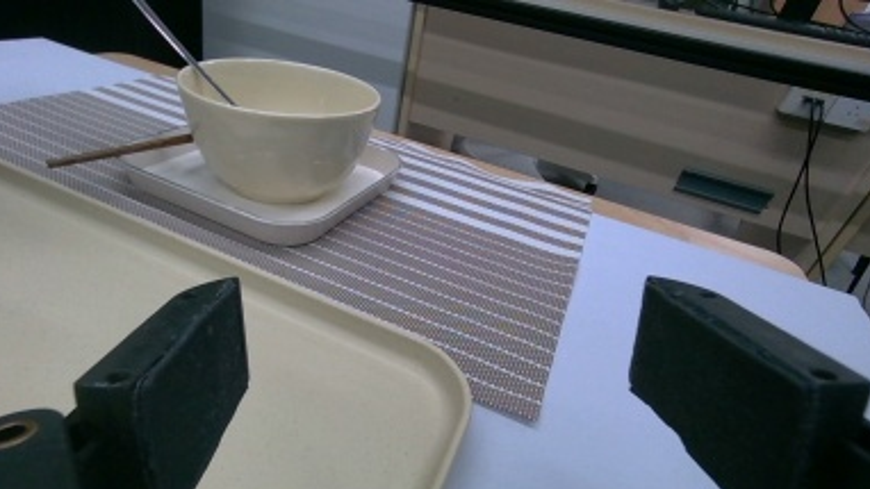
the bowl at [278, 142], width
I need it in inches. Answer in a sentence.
The bowl at [278, 142] is roughly 3.9 inches across.
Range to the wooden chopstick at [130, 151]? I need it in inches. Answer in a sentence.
The distance from the camera to the wooden chopstick at [130, 151] is 12.3 inches.
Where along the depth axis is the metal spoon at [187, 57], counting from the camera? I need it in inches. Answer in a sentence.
From the lens, the metal spoon at [187, 57] is about 11.9 inches away.
